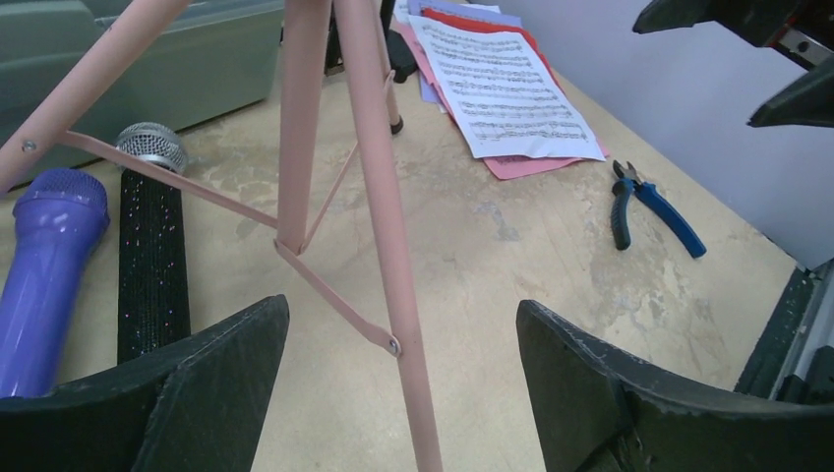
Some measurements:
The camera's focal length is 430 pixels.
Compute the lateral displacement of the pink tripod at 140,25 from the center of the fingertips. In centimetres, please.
10.6 cm left.
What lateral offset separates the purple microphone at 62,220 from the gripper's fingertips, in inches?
8.8 in left.
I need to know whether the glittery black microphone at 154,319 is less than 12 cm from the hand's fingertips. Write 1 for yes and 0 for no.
0
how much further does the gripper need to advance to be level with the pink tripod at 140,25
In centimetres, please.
Approx. 9.6 cm.
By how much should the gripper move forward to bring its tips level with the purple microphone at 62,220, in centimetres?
Approx. 10.7 cm.
